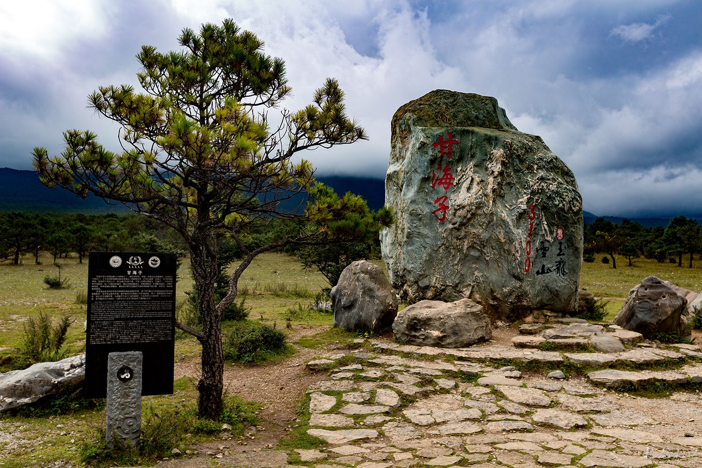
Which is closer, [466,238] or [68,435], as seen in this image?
[68,435]

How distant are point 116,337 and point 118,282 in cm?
68

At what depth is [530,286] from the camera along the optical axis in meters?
12.6

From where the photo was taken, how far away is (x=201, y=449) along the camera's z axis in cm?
579

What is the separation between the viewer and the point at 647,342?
10773 mm

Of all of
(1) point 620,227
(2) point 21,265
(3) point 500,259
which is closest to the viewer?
(3) point 500,259

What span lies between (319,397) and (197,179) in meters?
4.12

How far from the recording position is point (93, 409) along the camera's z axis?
7336mm

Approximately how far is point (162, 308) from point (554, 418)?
5.73m

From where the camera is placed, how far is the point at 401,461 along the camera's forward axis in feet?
17.7

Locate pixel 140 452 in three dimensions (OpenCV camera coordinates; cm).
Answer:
(-249, 259, 554)

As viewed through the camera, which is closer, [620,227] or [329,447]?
[329,447]

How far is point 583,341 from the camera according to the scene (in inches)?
407

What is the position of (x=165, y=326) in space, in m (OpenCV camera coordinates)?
(-2.38, 1.19, 6.04)

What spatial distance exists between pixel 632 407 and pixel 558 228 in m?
6.31

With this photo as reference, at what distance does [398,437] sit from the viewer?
6242 mm

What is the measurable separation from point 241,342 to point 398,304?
15.7ft

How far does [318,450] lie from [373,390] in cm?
241

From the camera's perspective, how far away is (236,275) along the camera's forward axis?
7.03 metres

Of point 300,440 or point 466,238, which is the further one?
point 466,238

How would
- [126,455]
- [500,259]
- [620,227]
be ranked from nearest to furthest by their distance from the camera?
[126,455], [500,259], [620,227]

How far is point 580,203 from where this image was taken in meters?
13.3

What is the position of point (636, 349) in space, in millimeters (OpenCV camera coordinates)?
(6122, 2486, 10055)
